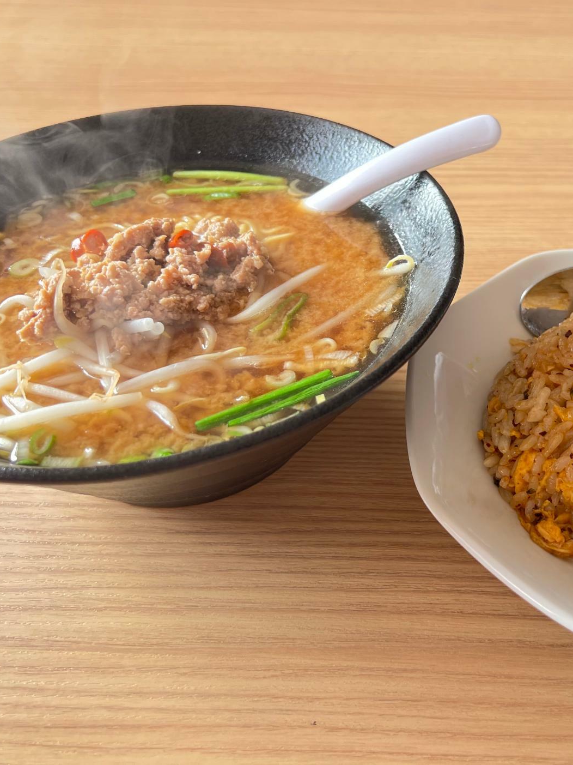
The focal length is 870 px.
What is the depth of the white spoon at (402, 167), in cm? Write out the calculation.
Edges: (304, 206), (498, 123)
Real size parallel to the image plane ≈ 8.0 cm
Size in the image = √((498 - 304)² + (206 - 123)²) = 211 px
Distance = focal length · real size / size in the image = 870 · 8.0 / 211 = 33.0 cm
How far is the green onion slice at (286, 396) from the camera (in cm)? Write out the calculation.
Edges: (200, 431), (351, 372)
Real size parallel to the image plane ≈ 5.3 cm
Size in the image = √((351 - 200)² + (431 - 372)²) = 162 px
Distance = focal length · real size / size in the image = 870 · 5.3 / 162 = 28.5 cm
